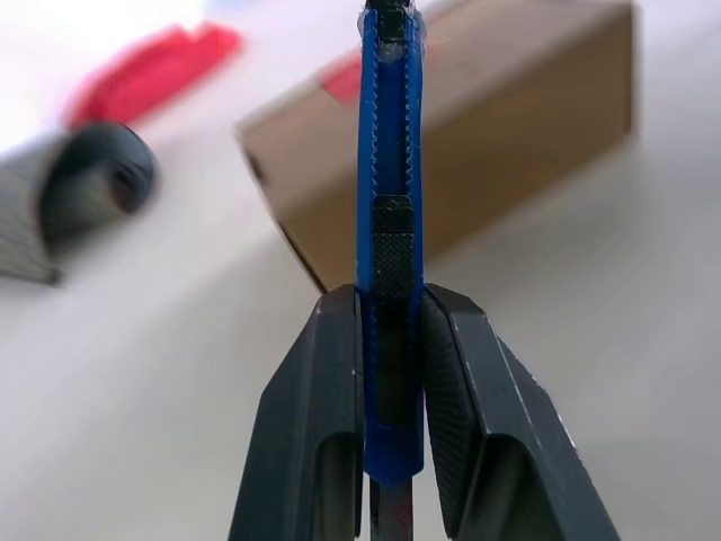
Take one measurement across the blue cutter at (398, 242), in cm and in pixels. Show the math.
True span: about 1.3 cm
Edges: (356, 242), (422, 243)
Span in the image = sqrt((422 - 356)^2 + (243 - 242)^2) = 66 px
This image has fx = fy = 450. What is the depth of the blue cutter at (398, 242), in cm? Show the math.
Depth = focal length * true span / span in the image = 450 * 1.3 / 66 = 8.9 cm
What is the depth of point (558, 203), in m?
0.201
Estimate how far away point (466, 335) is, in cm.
7.0
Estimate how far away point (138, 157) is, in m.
0.361
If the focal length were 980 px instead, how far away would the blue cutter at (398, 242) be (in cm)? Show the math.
Depth = focal length * true span / span in the image = 980 * 1.3 / 66 = 19.3 cm
